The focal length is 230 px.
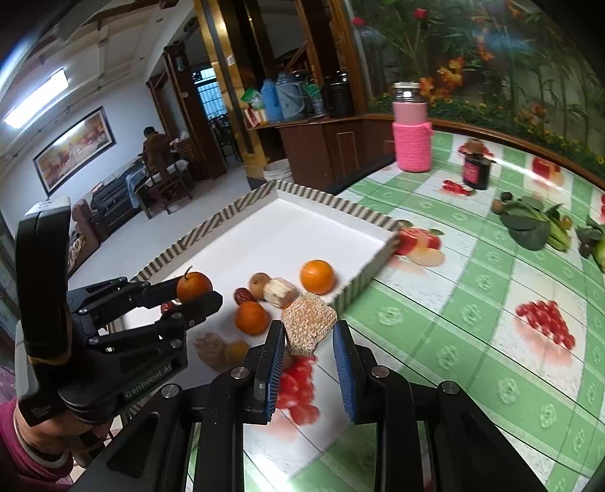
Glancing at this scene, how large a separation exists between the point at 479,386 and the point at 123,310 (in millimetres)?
291

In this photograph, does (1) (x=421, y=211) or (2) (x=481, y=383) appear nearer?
(2) (x=481, y=383)

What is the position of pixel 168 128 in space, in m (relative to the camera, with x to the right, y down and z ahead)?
(-2.661, -2.754, 3.374)

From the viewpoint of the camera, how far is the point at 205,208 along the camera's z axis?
97.84 inches

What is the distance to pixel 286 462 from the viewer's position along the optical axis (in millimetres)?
127

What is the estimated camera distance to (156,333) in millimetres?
118

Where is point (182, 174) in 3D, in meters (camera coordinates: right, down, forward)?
(-1.726, -1.343, 2.791)

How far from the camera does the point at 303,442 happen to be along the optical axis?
0.451 ft

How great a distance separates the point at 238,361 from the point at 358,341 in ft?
0.342

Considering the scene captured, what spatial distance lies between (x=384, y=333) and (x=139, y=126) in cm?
533.3

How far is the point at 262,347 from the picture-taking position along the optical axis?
0.097 metres

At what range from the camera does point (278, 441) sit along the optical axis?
5.54 inches

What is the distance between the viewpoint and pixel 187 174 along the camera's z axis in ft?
9.606

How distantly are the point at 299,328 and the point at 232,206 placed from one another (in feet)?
0.866

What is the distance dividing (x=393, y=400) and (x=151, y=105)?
17.951 ft

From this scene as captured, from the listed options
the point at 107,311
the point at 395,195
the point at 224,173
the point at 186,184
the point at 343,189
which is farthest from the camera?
the point at 224,173

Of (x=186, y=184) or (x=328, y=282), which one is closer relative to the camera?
(x=328, y=282)

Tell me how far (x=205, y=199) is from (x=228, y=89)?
146.5cm

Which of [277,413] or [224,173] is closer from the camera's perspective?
[277,413]

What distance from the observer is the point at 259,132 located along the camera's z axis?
5.695ft

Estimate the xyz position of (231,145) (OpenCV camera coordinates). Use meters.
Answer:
(-1.316, -2.244, 3.660)

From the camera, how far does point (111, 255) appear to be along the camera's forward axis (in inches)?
96.69

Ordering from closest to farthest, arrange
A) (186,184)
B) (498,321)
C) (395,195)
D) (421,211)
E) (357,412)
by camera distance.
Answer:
(357,412) < (498,321) < (421,211) < (395,195) < (186,184)
